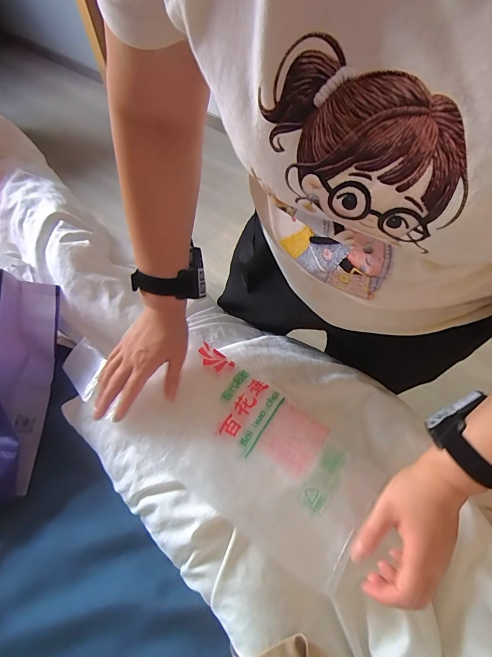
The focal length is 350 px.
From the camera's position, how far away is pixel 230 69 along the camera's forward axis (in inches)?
7.08

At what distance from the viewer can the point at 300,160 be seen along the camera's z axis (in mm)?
184

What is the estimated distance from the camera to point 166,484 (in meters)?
0.411

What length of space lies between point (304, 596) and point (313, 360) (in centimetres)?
28.6

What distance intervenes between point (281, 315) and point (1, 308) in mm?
395

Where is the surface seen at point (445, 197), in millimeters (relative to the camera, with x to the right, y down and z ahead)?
(89, -59, 158)

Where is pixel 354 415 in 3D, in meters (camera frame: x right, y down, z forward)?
(0.154, 0.123, 0.498)

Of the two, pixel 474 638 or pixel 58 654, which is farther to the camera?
pixel 58 654

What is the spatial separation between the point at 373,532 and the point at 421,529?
0.140 ft

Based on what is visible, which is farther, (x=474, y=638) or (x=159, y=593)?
(x=159, y=593)

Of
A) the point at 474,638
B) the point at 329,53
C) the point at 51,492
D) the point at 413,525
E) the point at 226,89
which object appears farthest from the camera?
the point at 51,492

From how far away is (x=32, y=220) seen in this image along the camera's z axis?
0.666 metres

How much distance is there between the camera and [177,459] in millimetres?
410

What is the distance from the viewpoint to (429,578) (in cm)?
29.7

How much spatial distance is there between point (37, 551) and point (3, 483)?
10.2 centimetres

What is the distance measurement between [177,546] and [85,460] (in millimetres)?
213

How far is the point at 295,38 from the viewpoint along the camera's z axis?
0.506 ft

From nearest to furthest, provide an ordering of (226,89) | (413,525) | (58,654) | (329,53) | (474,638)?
(329,53)
(226,89)
(413,525)
(474,638)
(58,654)

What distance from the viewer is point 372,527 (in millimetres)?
330

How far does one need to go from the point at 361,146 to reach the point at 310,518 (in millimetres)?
365

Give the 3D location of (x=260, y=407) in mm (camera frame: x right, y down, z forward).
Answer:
(18, 97, 432)

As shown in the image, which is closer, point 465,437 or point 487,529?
point 465,437

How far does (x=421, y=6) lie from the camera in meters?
0.132
